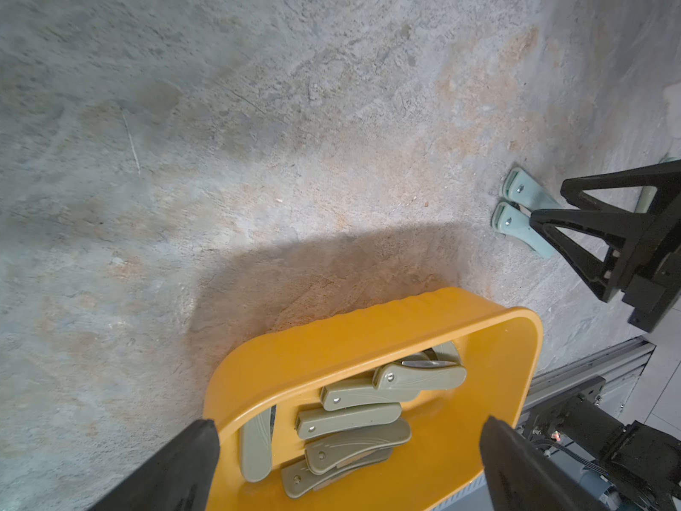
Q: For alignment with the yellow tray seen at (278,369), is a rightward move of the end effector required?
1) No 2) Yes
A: 1)
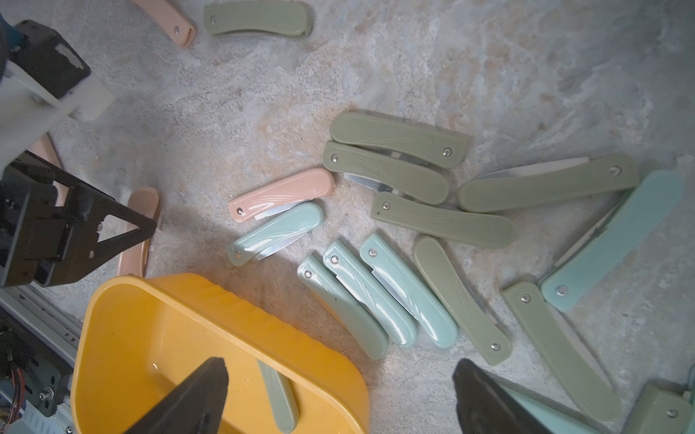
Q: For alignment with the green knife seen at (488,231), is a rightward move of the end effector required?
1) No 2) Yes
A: 2)
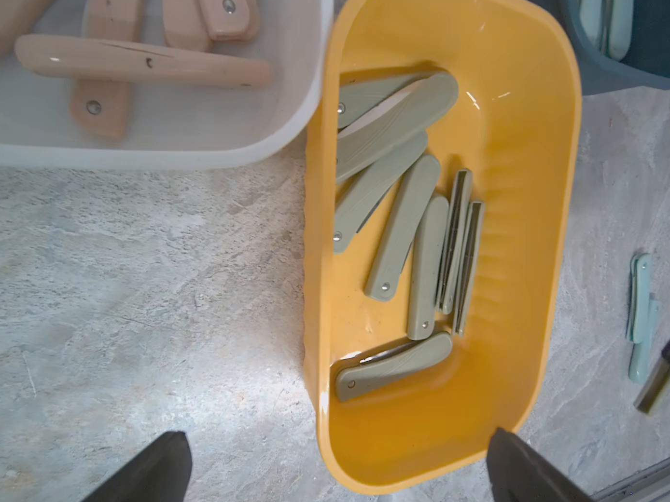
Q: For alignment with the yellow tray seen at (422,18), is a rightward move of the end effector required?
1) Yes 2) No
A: 1)
